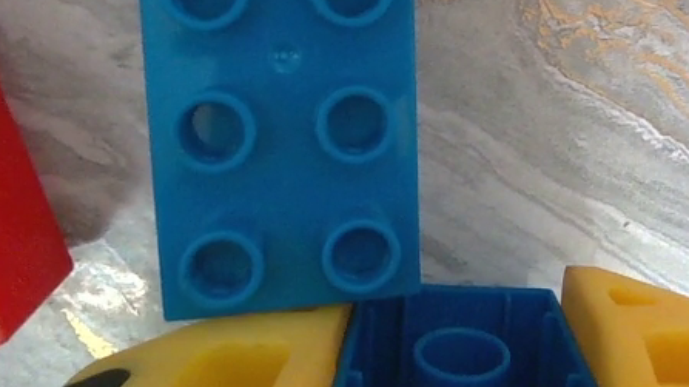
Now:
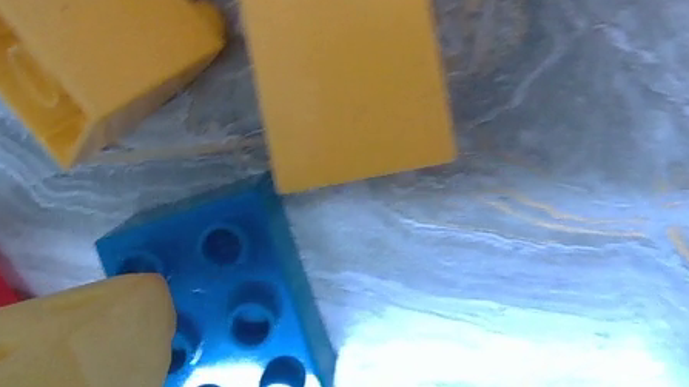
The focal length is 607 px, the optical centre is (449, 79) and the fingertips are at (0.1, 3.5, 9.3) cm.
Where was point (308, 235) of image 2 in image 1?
[420, 44]
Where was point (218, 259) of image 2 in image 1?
[335, 5]
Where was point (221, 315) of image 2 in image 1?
[313, 107]
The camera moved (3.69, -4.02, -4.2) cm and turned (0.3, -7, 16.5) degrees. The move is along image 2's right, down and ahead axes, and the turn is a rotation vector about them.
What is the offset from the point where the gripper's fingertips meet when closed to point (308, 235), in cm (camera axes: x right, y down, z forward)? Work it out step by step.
In image 1: (420, 44)
Lens distortion: small
Corrected for the turn = (420, 44) rotated by (-0.3, 7, -16.5) degrees = (485, 46)
Disparity in y = 46 − 235 = -189 px
Pixels from centre = 46 − 79 = -33 px
Depth = (focal length × move down − pixels from centre × move ahead) ÷ disparity = (607 × (-4.02) − (-33) × (-4.2)) ÷ (-189) = (-2440.14 − 138.6) ÷ (-189) = -2578.74 ÷ (-189) = 13.6 cm
Right of the camera = (x − centre x) × depth ÷ focal length = (308 − 449) × 13.6 ÷ 607 = -3.2 cm
Down from the camera = (y − centre y) × depth ÷ focal length = (235 − 79) × 13.6 ÷ 607 = 3.5 cm
Offset = (right, down, depth) − fingertips = (-3.2, 3.5, 13.6) − (0.1, 3.5, 9.3) = (-3.3, 0.0, 4.3) cm
Between the fingers? no
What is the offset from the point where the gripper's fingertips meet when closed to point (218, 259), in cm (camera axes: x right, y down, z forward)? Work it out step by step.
In image 1: (335, 5)
Lens distortion: small
Corrected for the turn = (335, 5) rotated by (-0.3, 7, -16.5) degrees = (394, 34)
Disparity in y = 34 − 259 = -225 px
Pixels from centre = 34 − 79 = -45 px
Depth = (focal length × move down − pixels from centre × move ahead) ÷ disparity = (607 × (-4.02) − (-45) × (-4.2)) ÷ (-225) = (-2440.14 − 189) ÷ (-225) = -2629.14 ÷ (-225) = 11.7 cm
Right of the camera = (x − centre x) × depth ÷ focal length = (218 − 449) × 11.7 ÷ 607 = -4.5 cm
Down from the camera = (y − centre y) × depth ÷ focal length = (259 − 79) × 11.7 ÷ 607 = 3.5 cm
Offset = (right, down, depth) − fingertips = (-4.5, 3.5, 11.7) − (0.1, 3.5, 9.3) = (-4.6, 0.0, 2.4) cm
Between the fingers? no
